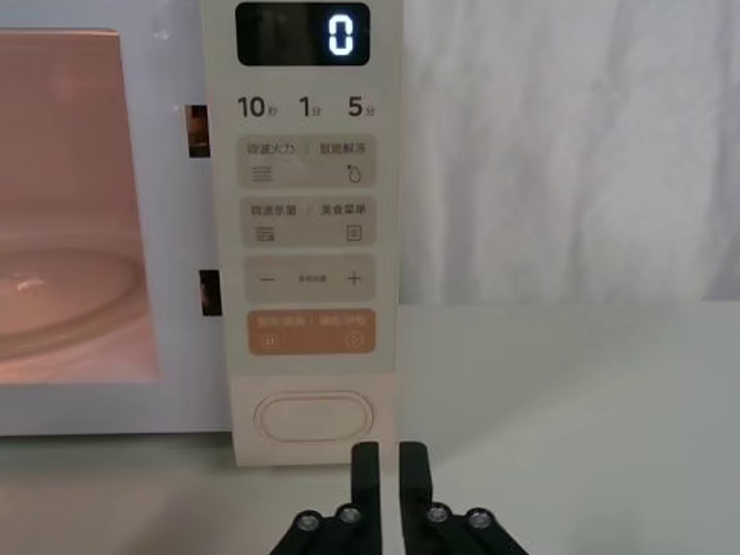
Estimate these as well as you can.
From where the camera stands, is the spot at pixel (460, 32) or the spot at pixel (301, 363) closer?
The spot at pixel (301, 363)

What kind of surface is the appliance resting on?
A smooth, pale tabletop

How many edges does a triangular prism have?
A triangular prism has nine edges.

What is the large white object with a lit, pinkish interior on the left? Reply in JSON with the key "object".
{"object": "microwave oven"}

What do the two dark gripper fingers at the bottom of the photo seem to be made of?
They look like they are made of black plastic or coated metal, with metal screws.

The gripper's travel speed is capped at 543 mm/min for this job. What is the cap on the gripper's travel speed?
543 mm/min

